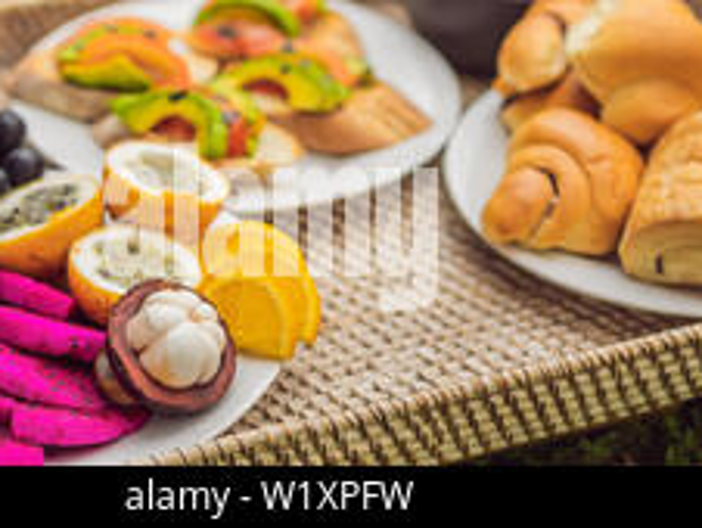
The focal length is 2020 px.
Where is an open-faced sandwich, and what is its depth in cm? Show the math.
Pixel: (203, 128)
Edges: (113, 110), (302, 150)
Apparent size = √((302 − 113)² + (150 − 110)²) = 193 px
True size ≈ 9.6 cm
Distance = focal length × true size / apparent size = 2020 × 9.6 / 193 = 100.5 cm
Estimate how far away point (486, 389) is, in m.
0.85
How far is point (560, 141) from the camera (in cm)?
96.5
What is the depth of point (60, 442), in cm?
82.3
